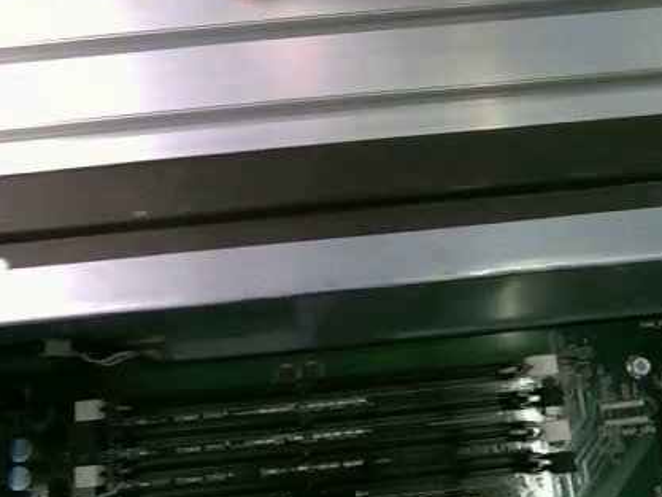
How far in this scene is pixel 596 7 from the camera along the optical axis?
11.23 inches

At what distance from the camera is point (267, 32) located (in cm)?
27.5

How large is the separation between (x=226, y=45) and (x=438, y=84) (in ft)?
0.30

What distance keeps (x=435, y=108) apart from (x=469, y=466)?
0.14 meters

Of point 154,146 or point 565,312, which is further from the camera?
point 154,146

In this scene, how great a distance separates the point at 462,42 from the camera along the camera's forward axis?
0.28 m

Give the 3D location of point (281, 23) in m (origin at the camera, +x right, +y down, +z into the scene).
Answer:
(-0.022, -0.098, 0.276)

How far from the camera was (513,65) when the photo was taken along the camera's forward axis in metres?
0.28

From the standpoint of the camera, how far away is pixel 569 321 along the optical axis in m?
0.23

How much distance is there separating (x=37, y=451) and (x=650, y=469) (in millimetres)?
208

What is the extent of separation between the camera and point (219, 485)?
20.6 cm

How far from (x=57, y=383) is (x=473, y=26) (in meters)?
0.22

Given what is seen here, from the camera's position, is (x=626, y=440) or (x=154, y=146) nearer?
(x=626, y=440)

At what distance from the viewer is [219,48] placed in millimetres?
272

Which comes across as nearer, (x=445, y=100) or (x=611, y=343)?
(x=611, y=343)

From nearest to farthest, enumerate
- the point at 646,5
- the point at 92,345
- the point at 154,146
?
the point at 92,345
the point at 154,146
the point at 646,5

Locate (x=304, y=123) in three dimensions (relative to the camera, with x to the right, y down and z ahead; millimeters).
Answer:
(-12, -52, 265)

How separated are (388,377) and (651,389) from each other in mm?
92

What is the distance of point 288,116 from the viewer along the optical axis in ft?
0.87

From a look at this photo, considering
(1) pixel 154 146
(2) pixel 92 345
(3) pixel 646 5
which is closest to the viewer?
(2) pixel 92 345

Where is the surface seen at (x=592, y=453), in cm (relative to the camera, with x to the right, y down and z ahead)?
(8.9, 7.0, 21.7)

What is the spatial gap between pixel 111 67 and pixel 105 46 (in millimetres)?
10

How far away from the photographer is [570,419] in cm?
22.1
